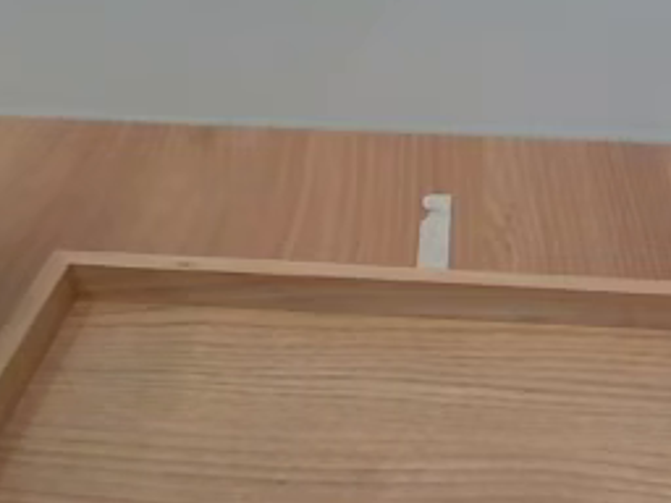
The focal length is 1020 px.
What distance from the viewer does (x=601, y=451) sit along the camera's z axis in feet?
0.956

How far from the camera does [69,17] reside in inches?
18.72

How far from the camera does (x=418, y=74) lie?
0.469 metres

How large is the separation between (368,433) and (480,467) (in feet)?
0.117

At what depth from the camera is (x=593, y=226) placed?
0.410m

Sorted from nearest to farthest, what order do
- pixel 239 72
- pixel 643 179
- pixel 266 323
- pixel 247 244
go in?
1. pixel 266 323
2. pixel 247 244
3. pixel 643 179
4. pixel 239 72

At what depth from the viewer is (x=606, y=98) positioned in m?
0.462

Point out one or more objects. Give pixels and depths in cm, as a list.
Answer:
- wooden tray (441,493): 28.1 cm

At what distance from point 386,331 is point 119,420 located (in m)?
0.091

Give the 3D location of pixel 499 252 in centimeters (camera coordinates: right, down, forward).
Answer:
(6.5, 0.1, 39.7)

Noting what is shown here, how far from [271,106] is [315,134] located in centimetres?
2.5

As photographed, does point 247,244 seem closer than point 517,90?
Yes

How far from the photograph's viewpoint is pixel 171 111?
49.6cm

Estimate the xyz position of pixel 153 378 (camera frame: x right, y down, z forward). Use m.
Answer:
(-0.057, 0.040, 0.327)

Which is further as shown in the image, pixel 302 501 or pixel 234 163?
pixel 234 163

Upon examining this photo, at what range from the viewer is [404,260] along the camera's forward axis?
394mm

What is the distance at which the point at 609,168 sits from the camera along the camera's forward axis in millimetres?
450

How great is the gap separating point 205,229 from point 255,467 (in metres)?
0.146
